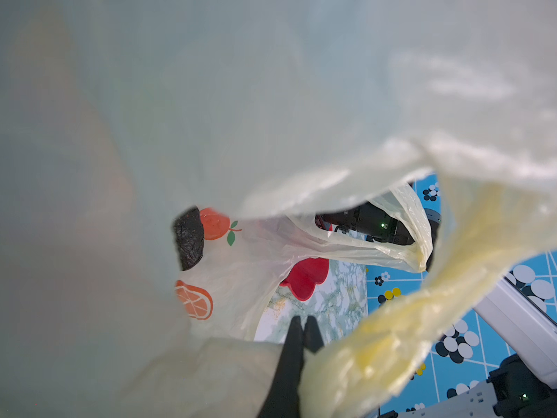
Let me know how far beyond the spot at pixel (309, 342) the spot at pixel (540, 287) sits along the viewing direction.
The gap is 19.6 inches.
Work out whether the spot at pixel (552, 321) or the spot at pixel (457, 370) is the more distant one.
The spot at pixel (457, 370) lies farther out.
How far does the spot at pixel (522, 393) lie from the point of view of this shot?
Roughly 9.6 inches.
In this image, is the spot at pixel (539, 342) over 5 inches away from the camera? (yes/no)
Yes.
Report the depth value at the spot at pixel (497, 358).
Maybe 23.3 inches.
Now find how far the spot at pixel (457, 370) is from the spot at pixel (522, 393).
Roughly 20.6 inches.
